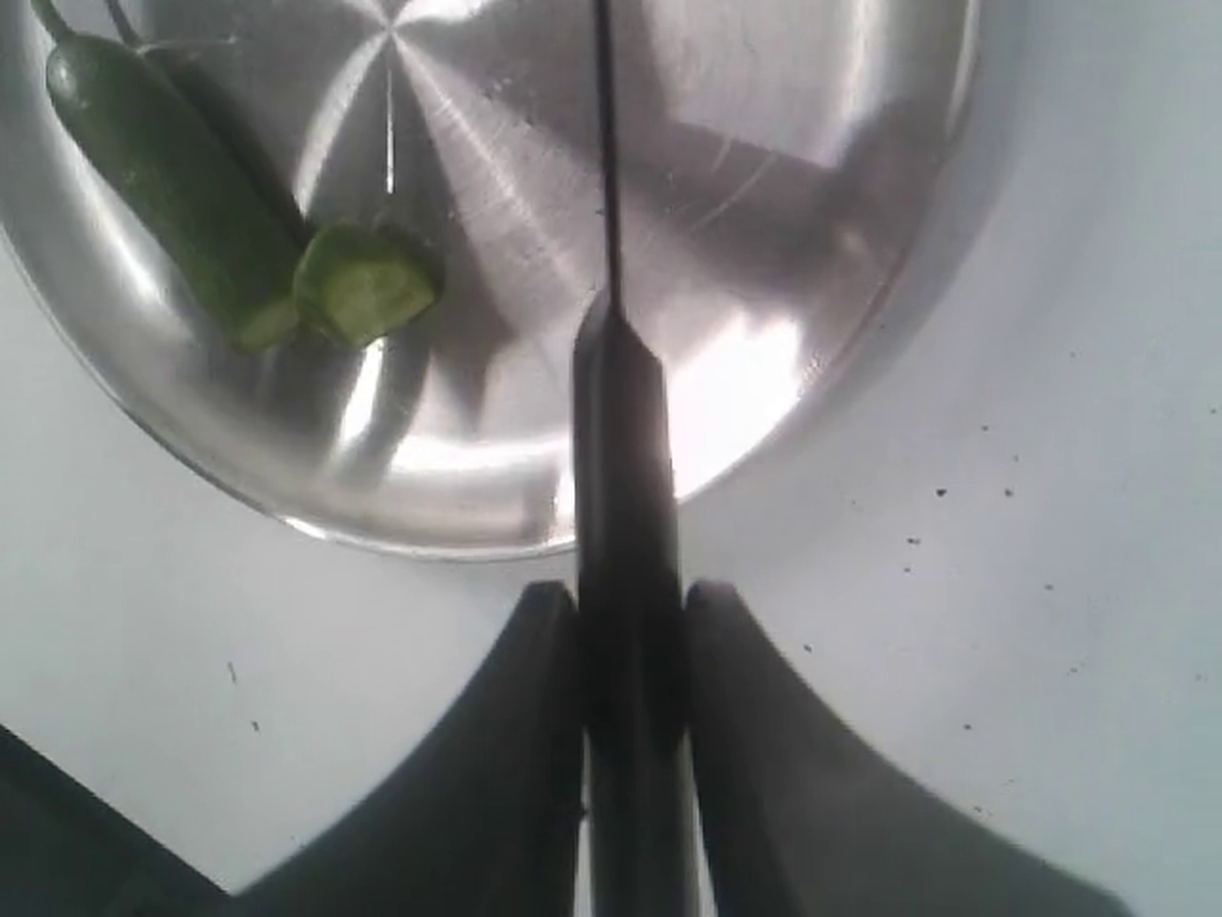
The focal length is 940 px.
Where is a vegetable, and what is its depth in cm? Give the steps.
Location: (142, 134)
Opposite edges: (120, 198), (208, 131)
Span in pixels = sqrt((208 - 120)^2 + (198 - 131)^2) = 111 px
Actual span ≈ 2.7 cm
Depth = focal length * actual span / span in pixels = 940 * 2.7 / 111 = 22.9 cm
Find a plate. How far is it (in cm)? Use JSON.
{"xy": [787, 125], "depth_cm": 19.7}
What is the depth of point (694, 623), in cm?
10.4
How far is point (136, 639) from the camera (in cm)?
31.1
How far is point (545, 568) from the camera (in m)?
0.249
